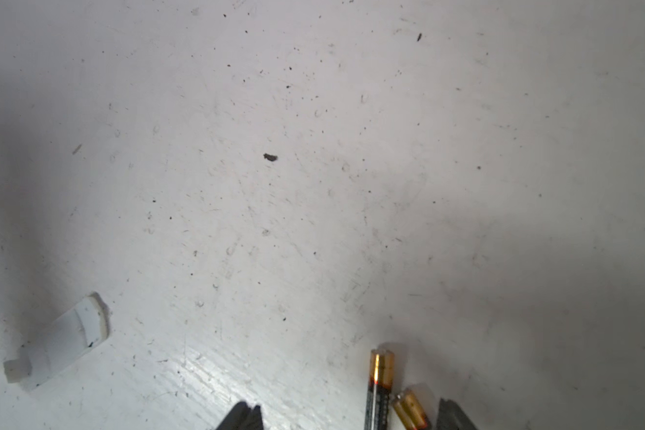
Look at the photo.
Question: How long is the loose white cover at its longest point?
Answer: about 0.064m

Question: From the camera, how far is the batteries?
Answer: about 0.135m

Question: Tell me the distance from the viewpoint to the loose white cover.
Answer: about 0.181m

